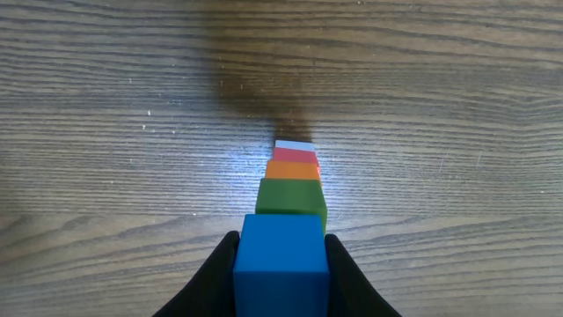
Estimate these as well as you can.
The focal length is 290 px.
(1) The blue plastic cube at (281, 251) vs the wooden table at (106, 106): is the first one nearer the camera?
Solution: Yes
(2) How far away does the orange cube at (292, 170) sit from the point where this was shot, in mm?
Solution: Roughly 140 millimetres
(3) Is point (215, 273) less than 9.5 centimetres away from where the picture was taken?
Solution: Yes
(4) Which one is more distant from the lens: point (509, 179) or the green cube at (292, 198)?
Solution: Point (509, 179)
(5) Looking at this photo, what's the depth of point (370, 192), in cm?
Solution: Roughly 21.4 centimetres
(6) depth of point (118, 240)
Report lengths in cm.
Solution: Roughly 22.9 centimetres
